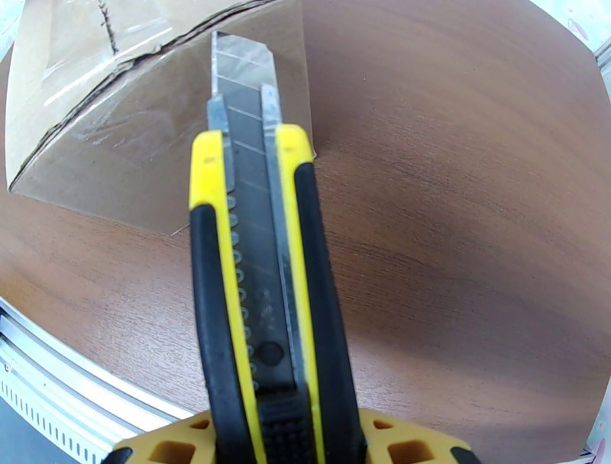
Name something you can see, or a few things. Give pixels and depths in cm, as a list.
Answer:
- yellow-and-black utility knife (263, 305): 6.6 cm

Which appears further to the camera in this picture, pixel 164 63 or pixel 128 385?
pixel 128 385

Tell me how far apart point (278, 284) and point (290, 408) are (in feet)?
0.086

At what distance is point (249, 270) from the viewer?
0.220 feet

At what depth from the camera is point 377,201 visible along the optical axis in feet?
0.779

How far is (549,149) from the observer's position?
242 mm

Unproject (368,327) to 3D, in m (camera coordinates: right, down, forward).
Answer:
(0.053, 0.053, 0.228)

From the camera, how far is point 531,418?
0.215m

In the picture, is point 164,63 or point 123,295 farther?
point 123,295

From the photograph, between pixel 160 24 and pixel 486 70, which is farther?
pixel 486 70

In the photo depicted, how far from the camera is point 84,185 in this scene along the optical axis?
116 mm

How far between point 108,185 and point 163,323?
13.4 cm

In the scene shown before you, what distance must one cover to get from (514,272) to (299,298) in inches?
9.91

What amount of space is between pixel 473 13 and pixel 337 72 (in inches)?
9.52

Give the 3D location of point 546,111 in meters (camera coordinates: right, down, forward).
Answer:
(0.290, -0.167, 0.247)

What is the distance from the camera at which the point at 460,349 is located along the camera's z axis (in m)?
0.225

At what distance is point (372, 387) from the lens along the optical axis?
224 mm

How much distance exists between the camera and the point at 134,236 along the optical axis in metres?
0.238
